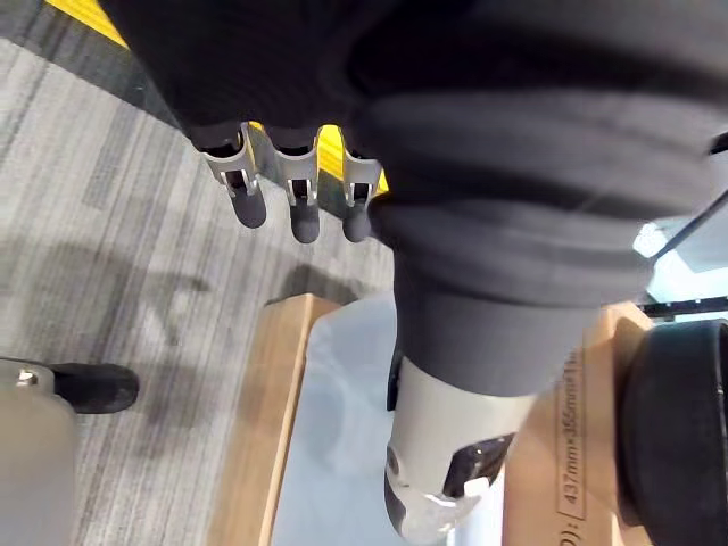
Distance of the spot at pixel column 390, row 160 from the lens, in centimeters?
6.7 centimeters

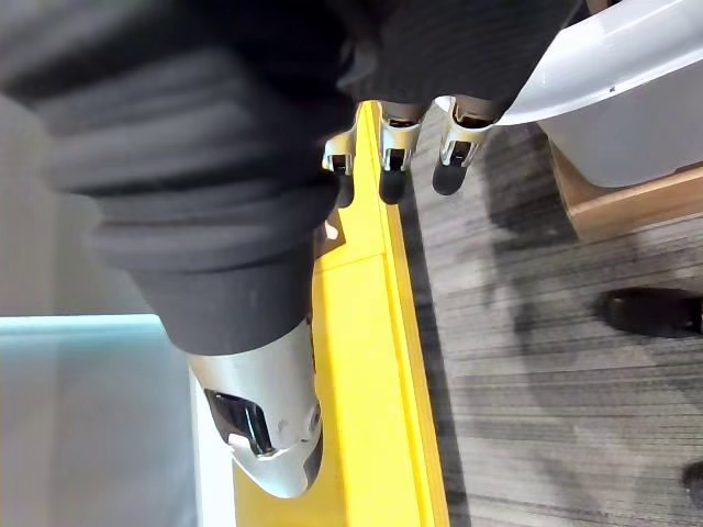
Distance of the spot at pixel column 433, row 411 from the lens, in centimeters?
67.6 centimeters

